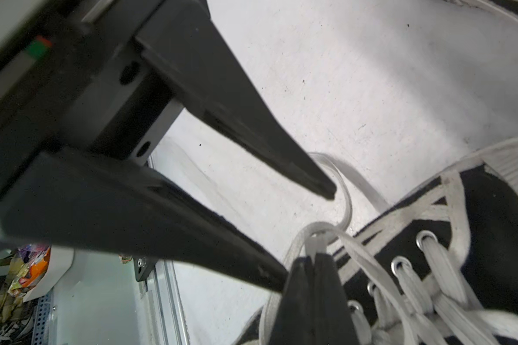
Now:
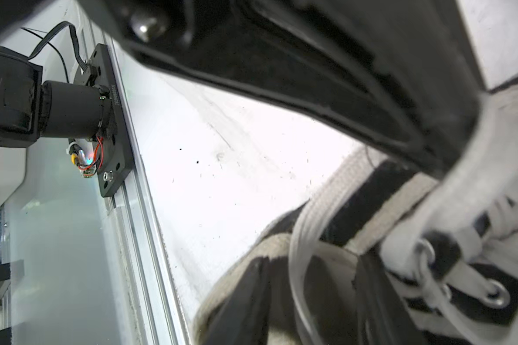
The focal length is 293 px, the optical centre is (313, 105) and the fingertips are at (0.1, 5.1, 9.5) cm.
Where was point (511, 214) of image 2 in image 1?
[391, 309]
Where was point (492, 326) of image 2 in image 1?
out of view
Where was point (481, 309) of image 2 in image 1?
out of view
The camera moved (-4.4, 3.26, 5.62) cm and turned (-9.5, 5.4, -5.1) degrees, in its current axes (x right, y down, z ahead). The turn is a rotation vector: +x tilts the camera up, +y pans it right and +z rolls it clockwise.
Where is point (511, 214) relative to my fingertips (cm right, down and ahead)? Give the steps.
In image 1: (391, 309)
Lens distortion: small
With the camera's turn undone = (391, 309) rotated by (9.5, -5.4, 5.1) degrees = (342, 245)
Parallax in x = 342 − 511 = -169 px
Pixels from centre = 342 − 313 = 29 px
Depth = (focal length × move right − pixels from centre × move ahead) / parallax = (293 × (-4.4) − 29 × 5.62) / (-169) = (-1289.2 − 162.98) / (-169) = -1452.18 / (-169) = 8.6 cm
Right of the camera ≈ 5.8 cm
Down from the camera ≈ 3.0 cm
From the fingertips = (right, down, depth) − fingertips = (5.8, 3.0, 8.6) − (0.1, 5.1, 9.5) = (5.7, -2.1, -0.9) cm
Between the fingers? no
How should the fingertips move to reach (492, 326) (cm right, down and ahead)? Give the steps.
In image 1: out of view, so can't triangulate
Depth by eye ≈ 8.5 cm
Right of the camera ≈ 5.2 cm
Down from the camera ≈ 6.0 cm
From the fingertips = (right, down, depth) − fingertips = (5.2, 6.0, 8.5) − (0.1, 5.1, 9.5) = (5.1, 0.9, -1.0) cm
Between the fingers? no
